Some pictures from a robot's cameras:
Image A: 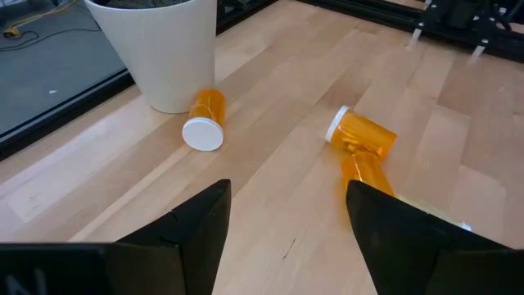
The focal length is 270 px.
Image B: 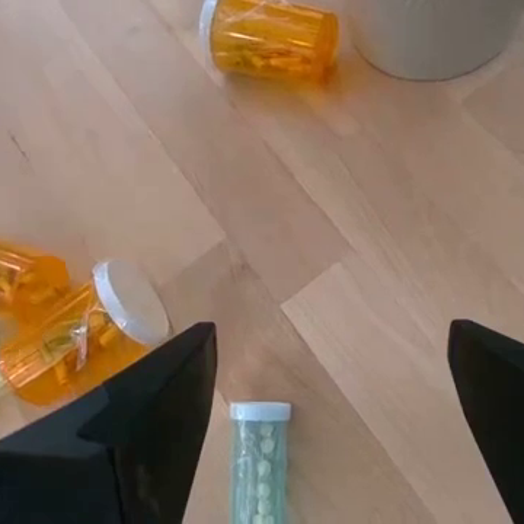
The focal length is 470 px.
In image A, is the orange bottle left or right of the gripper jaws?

left

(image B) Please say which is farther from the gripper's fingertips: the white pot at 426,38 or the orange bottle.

white pot

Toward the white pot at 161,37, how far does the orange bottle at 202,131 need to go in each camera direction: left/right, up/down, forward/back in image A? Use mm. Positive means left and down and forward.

[+35, -92, -30]

